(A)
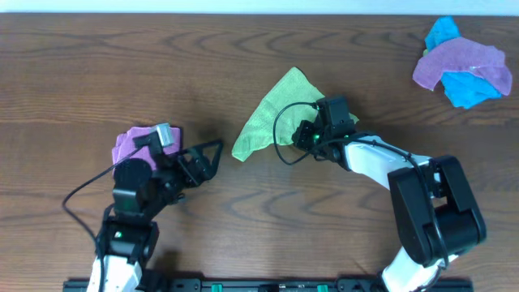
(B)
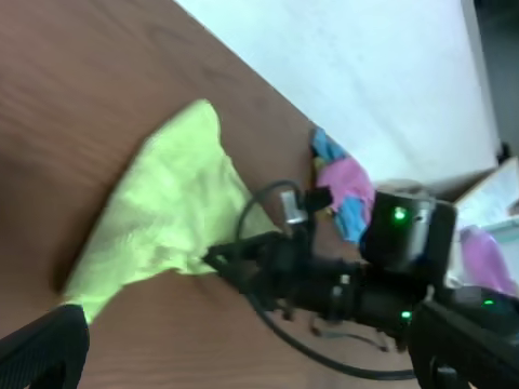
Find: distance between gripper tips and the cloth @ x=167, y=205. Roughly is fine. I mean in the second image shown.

Approx. 25cm

